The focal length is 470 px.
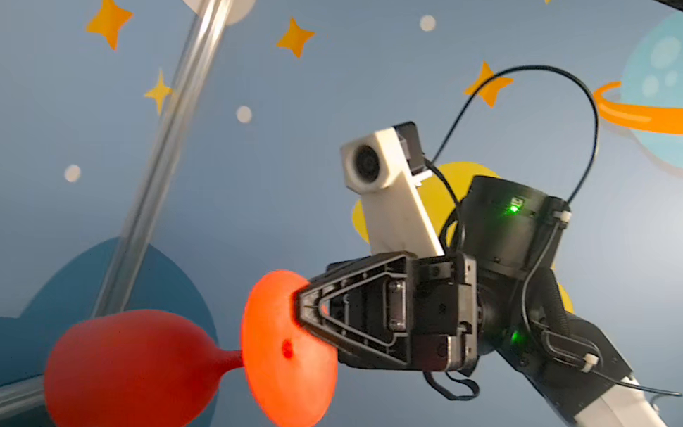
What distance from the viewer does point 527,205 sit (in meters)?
0.339

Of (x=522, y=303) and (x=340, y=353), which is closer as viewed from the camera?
(x=340, y=353)

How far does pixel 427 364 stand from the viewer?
0.257m

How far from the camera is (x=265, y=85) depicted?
0.807m

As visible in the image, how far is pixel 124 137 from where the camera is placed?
739 millimetres

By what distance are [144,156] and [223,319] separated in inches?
11.11

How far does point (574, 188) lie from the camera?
70.7 cm

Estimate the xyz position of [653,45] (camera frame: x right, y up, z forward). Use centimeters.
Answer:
(40.6, 19.4, 70.5)

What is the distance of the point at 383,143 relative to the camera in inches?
11.64

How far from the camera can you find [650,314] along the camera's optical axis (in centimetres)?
67.8

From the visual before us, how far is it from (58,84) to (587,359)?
24.90 inches

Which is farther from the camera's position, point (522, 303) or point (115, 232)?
point (115, 232)

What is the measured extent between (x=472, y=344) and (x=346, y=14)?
62.3cm

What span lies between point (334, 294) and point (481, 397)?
565 mm

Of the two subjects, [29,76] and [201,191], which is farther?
[201,191]

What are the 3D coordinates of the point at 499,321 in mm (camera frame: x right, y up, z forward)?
(113, -76, 340)

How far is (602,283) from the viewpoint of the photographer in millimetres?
693
